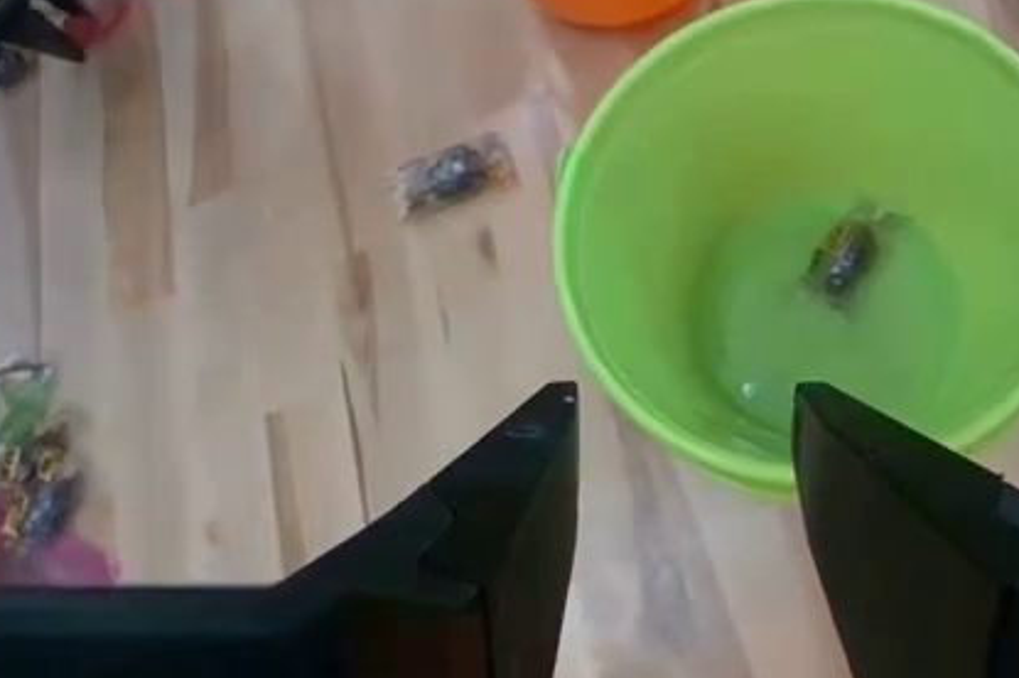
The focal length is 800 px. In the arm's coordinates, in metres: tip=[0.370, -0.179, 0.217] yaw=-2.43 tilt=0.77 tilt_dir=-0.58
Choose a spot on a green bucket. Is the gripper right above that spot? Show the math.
Green bucket: at (831, 234)
Spot straight below the gripper: (803, 543)
Gap right in the image ≈ 0.020 m
Gap up in the image ≈ 0.118 m
Image right, in the arm's axes = (cos(yaw), sin(yaw)) = (cos(-2.43), sin(-2.43)) = (-0.757, -0.653)
Image up, in the arm's axes = (-sin(yaw), cos(yaw)) = (0.653, -0.757)
Move = gap right × image right + gap up × image up = 0.020 × (-0.757, -0.653) + 0.118 × (0.653, -0.757) = (0.062, -0.102) m
Goal = tip + move = (0.370, -0.179) + (0.062, -0.102) = (0.432, -0.281) m
Length of the move = √(0.062² + (-0.102)²) = 0.119 m
Lined up (within 0.02 m)? 0.119 ≥ 0.02, so no
